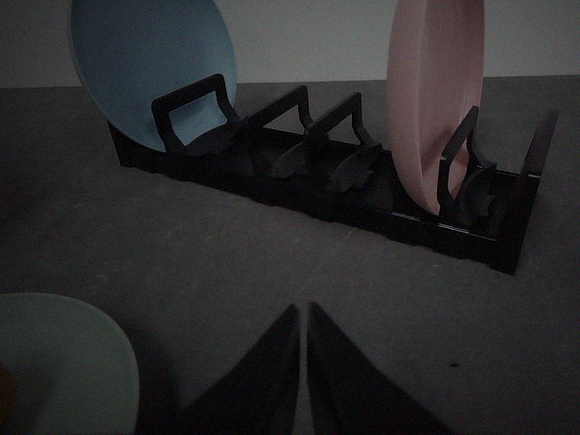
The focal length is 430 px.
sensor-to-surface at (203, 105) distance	497 mm
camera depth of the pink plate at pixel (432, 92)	353 mm
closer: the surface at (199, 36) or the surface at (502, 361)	The surface at (502, 361)
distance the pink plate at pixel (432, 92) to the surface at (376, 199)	102 mm
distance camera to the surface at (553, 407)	220 mm
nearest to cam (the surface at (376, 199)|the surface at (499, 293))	The surface at (499, 293)
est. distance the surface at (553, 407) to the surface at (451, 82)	266 mm
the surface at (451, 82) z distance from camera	376 mm
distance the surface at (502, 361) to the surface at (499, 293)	57 mm
